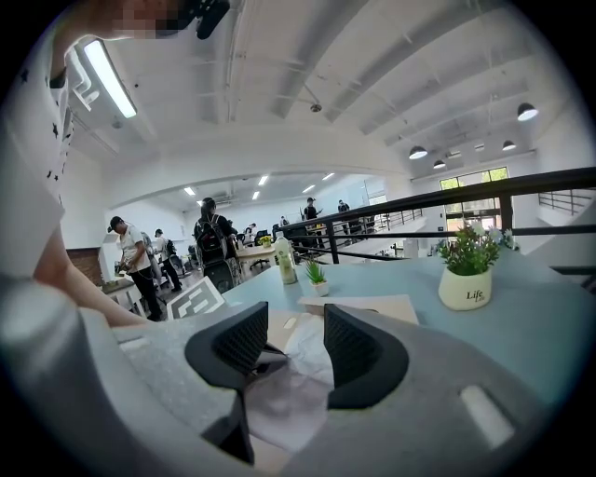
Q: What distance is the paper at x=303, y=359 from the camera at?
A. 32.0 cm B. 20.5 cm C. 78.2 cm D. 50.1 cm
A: B
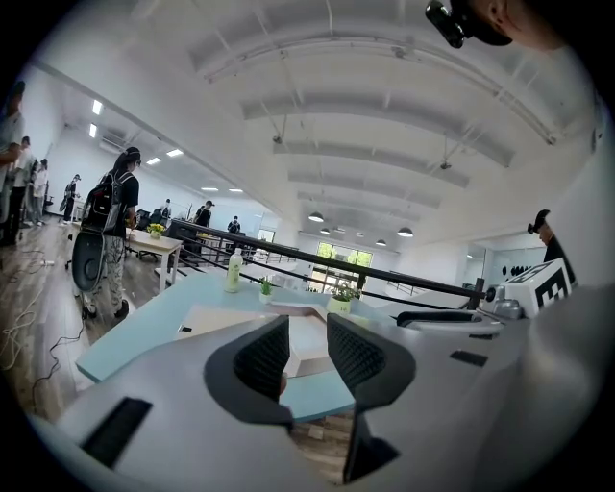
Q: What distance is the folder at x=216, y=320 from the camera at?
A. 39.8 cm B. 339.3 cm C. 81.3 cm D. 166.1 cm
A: A
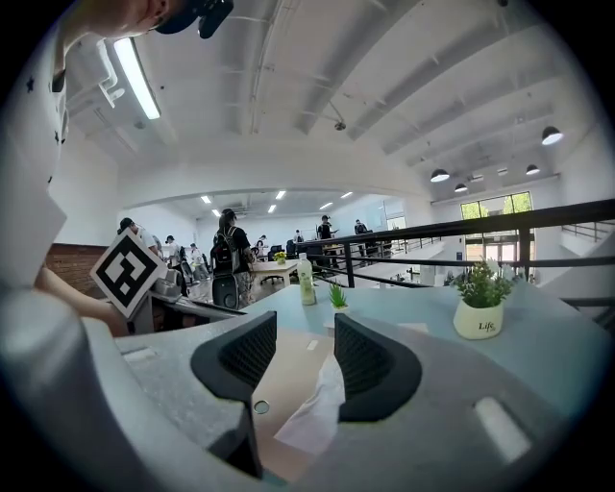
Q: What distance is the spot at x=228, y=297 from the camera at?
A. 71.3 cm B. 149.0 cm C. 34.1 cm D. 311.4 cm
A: B
